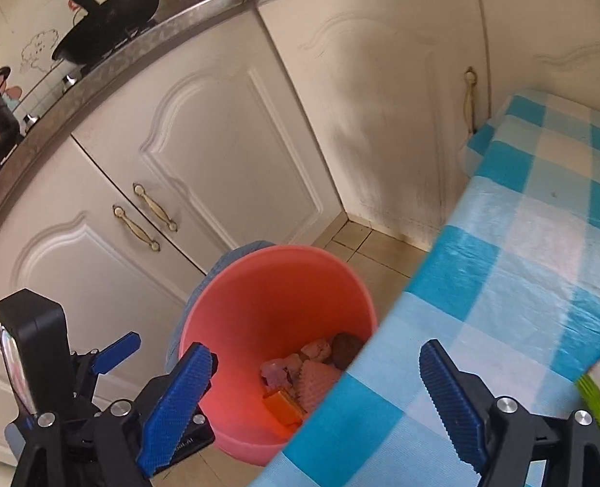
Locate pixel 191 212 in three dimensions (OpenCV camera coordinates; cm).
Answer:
(-21.7, -6.4, 56.6)

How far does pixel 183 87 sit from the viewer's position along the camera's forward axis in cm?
45.3

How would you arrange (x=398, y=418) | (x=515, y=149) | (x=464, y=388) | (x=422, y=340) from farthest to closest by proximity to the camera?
(x=515, y=149)
(x=422, y=340)
(x=398, y=418)
(x=464, y=388)

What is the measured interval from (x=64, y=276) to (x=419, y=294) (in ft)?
1.828

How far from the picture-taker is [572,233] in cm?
13.7

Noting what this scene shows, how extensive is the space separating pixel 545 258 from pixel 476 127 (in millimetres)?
325

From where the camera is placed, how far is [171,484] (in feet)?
2.152

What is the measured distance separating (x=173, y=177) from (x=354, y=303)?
0.406 metres

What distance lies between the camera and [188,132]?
498 millimetres

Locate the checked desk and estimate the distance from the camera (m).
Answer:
[533,235], 0.149 m

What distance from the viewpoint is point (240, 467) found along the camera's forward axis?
0.643 meters

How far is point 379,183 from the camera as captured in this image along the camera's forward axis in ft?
2.229

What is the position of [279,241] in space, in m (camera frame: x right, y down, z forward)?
(-0.054, -0.006, 0.771)

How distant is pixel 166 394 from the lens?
0.078 meters

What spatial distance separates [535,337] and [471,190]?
11.5 centimetres

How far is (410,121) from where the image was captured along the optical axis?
18.38 inches

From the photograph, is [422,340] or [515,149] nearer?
[422,340]

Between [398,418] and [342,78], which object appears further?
[342,78]
